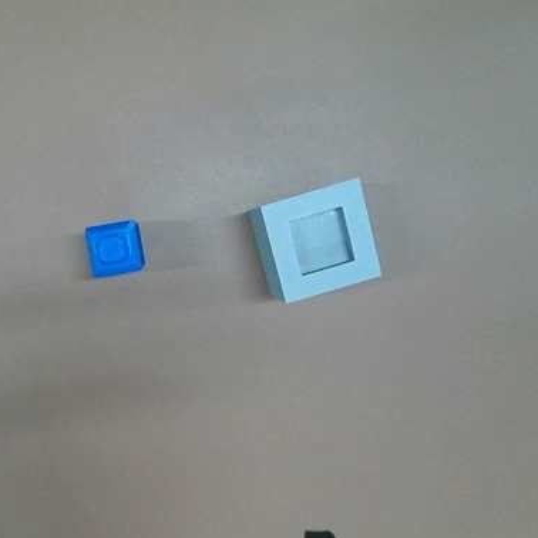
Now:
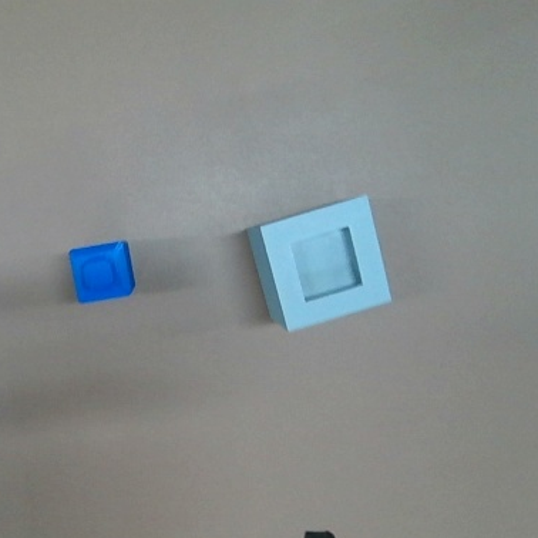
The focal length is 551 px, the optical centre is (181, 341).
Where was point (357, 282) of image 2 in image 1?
[350, 258]
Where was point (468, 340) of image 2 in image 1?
[455, 315]
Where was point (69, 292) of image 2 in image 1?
[84, 268]
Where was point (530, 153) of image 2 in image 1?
[512, 140]
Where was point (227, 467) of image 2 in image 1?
[229, 433]
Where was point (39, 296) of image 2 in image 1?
[56, 272]
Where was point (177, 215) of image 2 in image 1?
[184, 197]
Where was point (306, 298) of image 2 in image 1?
[303, 273]
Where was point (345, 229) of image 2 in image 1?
[338, 209]
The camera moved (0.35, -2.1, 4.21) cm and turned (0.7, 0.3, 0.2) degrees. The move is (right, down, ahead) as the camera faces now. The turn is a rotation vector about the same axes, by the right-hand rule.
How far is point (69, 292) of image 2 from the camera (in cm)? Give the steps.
In image 1: (84, 268)
Lens distortion: small
Without the rotation = (84, 268) rotated by (-0.7, -0.3, -0.2) degrees = (81, 275)
Shift in y = 275 - 292 = -17 px
Pixels from centre = 275 - 341 = -66 px
Depth = (focal length × move down - pixels from centre × move ahead) / shift = (551 × (-2.1) - (-66) × 4.21) / (-17) = (-1157.1 - (-277.86)) / (-17) = -879.24 / (-17) = 51.7 cm
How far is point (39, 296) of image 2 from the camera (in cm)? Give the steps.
In image 1: (56, 272)
Lens distortion: small
Without the rotation = (56, 272) rotated by (-0.7, -0.3, -0.2) degrees = (53, 279)
Shift in y = 279 - 296 = -17 px
Pixels from centre = 279 - 341 = -62 px
Depth = (focal length × move down - pixels from centre × move ahead) / shift = (551 × (-2.1) - (-62) × 4.21) / (-17) = (-1157.1 - (-261.02)) / (-17) = -896.08 / (-17) = 52.7 cm
